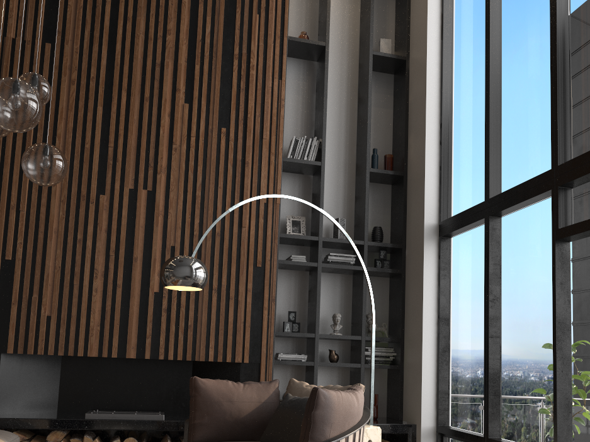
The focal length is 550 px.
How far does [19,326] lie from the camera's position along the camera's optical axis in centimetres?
482

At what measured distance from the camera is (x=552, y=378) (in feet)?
12.9

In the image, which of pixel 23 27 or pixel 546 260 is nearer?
pixel 546 260

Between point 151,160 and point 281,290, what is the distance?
1884mm

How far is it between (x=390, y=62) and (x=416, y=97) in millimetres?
635

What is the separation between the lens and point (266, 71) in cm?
598

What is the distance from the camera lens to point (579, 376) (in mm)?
5794

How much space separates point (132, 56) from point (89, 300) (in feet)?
7.94

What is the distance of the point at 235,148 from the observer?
571 cm

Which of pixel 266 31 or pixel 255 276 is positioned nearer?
pixel 255 276

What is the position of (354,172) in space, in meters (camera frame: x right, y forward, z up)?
(0.68, 6.50, 0.54)

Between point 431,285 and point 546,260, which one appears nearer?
point 546,260

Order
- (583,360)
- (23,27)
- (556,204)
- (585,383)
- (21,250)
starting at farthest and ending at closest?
1. (583,360)
2. (585,383)
3. (23,27)
4. (21,250)
5. (556,204)

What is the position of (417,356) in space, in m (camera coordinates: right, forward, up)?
(1.24, 5.48, -1.37)

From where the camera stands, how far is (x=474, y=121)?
18.2 ft

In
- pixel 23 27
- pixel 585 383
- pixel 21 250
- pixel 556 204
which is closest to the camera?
pixel 556 204

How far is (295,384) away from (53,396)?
2.50m

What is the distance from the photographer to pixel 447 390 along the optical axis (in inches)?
209

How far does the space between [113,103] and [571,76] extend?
396 cm

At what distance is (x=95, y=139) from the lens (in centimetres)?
536

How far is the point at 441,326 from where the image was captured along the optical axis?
545cm

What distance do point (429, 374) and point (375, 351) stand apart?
2.16 feet

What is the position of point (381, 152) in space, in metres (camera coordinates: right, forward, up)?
(1.01, 6.65, 0.78)
